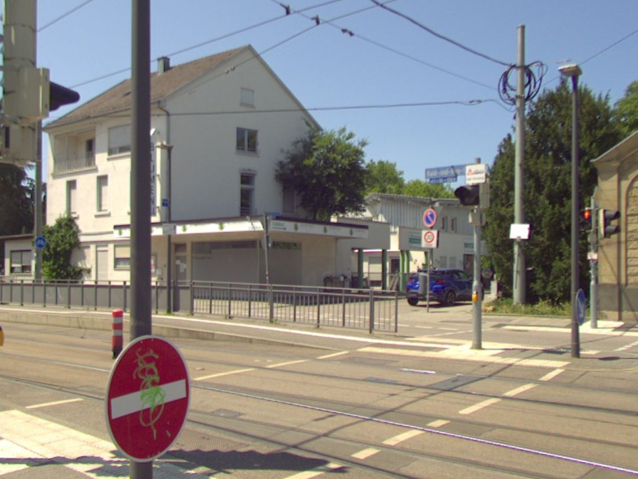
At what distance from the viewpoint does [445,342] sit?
13.8m

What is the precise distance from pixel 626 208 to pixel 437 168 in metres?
9.10

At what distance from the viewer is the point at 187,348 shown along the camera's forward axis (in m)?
12.9

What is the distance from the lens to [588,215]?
61.1ft

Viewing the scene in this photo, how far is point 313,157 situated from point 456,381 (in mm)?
30096

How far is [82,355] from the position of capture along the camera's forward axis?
1142cm

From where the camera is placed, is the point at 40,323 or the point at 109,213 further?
the point at 109,213

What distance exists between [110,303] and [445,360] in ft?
39.8

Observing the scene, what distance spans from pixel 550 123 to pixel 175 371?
17.2 m

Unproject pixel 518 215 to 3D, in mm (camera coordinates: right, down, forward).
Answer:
(6206, -729, 22283)

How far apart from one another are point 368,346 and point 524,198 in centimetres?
1088

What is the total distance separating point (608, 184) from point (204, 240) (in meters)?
18.8

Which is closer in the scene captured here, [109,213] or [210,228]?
[210,228]

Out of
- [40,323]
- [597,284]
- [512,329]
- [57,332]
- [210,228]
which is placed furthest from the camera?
[210,228]

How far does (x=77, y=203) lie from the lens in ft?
127

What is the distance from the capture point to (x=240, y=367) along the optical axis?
10.5 meters

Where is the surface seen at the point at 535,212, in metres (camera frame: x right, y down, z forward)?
(6.87, -0.82, 22.79)

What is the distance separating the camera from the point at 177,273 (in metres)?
34.3

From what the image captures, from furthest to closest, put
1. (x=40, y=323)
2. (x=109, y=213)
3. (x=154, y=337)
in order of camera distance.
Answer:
(x=109, y=213)
(x=40, y=323)
(x=154, y=337)

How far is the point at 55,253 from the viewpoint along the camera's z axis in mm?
39168

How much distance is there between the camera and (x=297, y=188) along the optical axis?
39059mm

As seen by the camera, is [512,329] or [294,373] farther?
[512,329]

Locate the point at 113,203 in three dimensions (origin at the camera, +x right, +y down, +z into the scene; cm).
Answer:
(-1158, -198, 3689)
